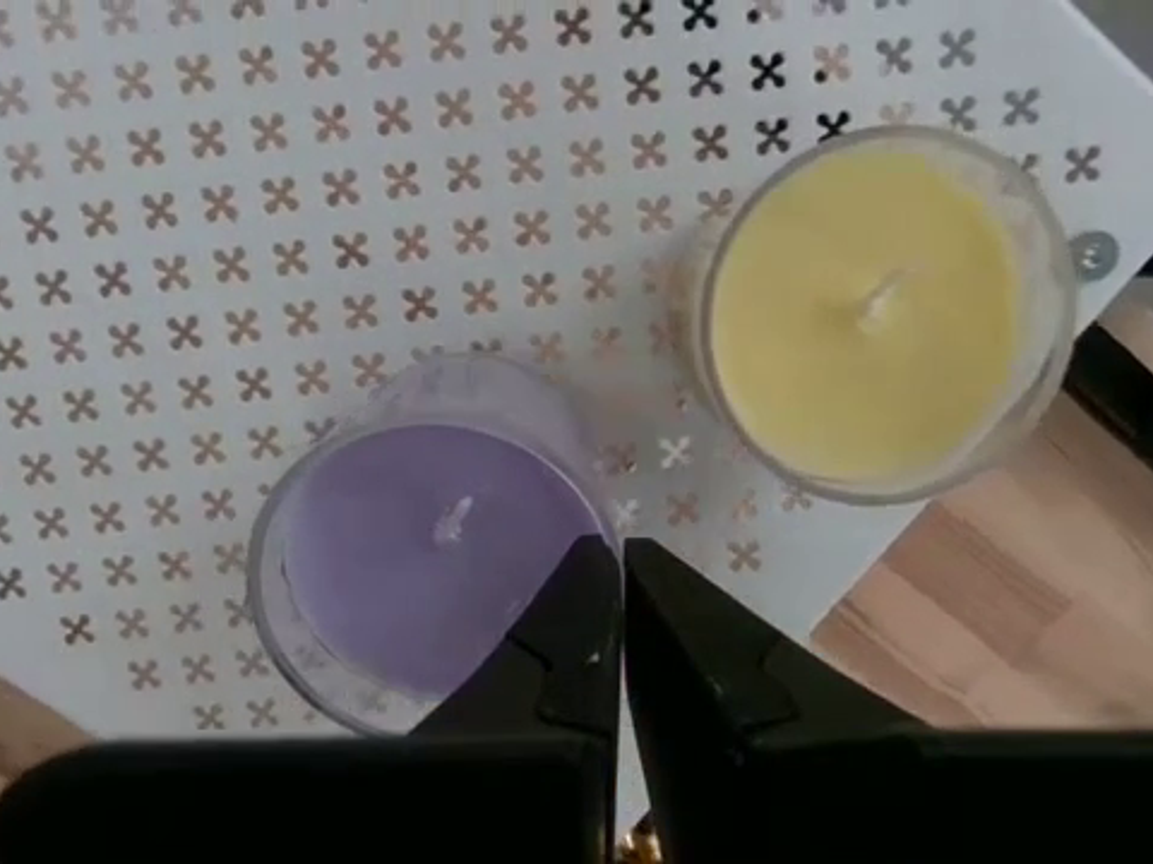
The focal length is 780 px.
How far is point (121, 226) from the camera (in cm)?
13.8
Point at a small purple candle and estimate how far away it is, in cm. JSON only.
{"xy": [431, 512], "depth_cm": 10.3}
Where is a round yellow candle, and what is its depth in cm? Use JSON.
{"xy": [863, 291], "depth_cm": 10.4}
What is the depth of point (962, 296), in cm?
10.4
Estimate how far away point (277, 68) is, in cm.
13.3
